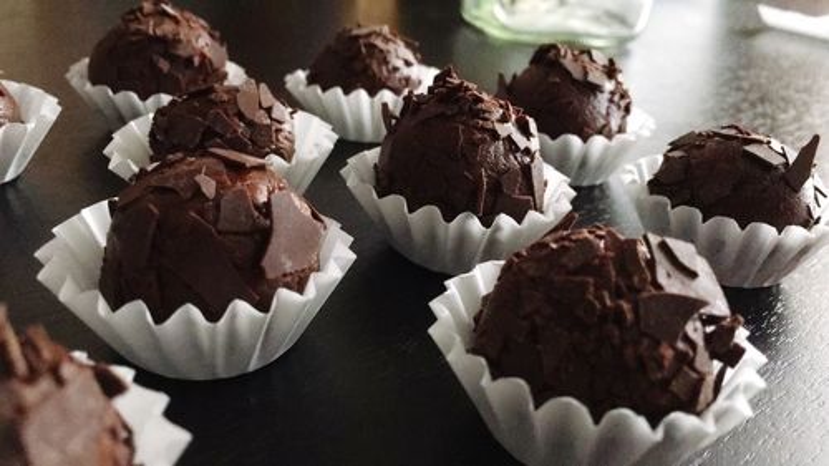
In the real scene, the chocolate truffle at (610, 324) and the paper cupcake liner at (184, 324) are separated by 5.8 centimetres, point to point.
Lengthwise, the chocolate truffle at (610, 324) comes in at around 3.3 centimetres.
The chocolate truffle at (610, 324) lies at roughly 18.9 centimetres from the camera.
